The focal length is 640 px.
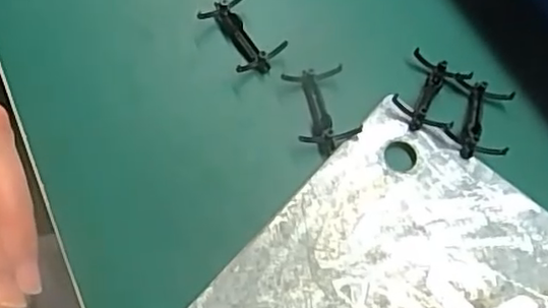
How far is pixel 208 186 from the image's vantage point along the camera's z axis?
34.0cm

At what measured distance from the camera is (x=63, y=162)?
33.8 centimetres

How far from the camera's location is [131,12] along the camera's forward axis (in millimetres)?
383

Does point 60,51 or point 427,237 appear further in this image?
point 60,51

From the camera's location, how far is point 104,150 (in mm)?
345

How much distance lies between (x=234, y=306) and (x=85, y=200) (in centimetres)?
9.6

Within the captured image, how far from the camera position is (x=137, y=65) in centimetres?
37.1

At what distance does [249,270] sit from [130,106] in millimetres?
118

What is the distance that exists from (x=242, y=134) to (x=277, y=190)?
4.1 cm

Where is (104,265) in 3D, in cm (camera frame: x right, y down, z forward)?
(-8.4, 5.5, 31.2)

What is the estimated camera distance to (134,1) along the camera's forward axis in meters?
0.386

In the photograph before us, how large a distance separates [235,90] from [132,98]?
0.059m

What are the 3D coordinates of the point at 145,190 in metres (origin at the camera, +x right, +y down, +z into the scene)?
(-0.068, 0.019, 0.336)

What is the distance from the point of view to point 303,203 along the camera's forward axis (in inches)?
13.11

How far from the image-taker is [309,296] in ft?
1.027

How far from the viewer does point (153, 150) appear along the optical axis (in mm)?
348

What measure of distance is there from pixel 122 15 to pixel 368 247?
7.78 inches

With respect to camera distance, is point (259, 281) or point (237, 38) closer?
point (259, 281)

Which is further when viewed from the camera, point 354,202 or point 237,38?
point 237,38

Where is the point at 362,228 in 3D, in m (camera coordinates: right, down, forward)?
(0.046, 0.038, 0.331)
